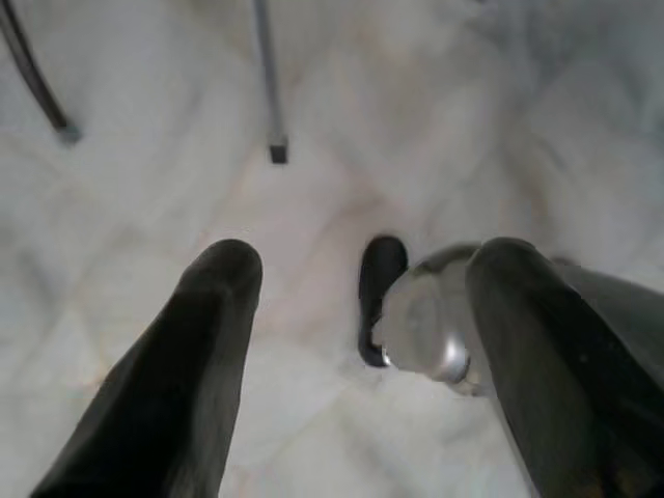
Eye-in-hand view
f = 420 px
<question>Point (296, 413) is how far from the camera?</question>
<answer>About 64.4 centimetres from the camera.</answer>
<question>What is the distance between the camera and point (513, 27)?</question>
<answer>Maybe 58.1 centimetres.</answer>
<question>If I drew a straight line from point (583, 317) to point (296, 413), how long would it be?</question>
<answer>That's roughly 63.1 centimetres.</answer>
<question>how far is point (335, 102) from point (109, 275) in real life</question>
<answer>Close to 41.6 centimetres.</answer>
<question>Between point (513, 27) and point (346, 209), how far is it?</question>
<answer>My estimate is 34.8 centimetres.</answer>
<question>Does point (109, 275) sit beyond the 80 centimetres mark from the camera? Answer yes or no.</question>
<answer>no</answer>
<question>How far away from the viewer does point (335, 102) sit?</question>
<answer>Looks like 58.5 centimetres.</answer>
<question>Is point (346, 209) nearer to the camera than point (583, 317), or the other way round?</question>
<answer>Closer: point (583, 317)</answer>
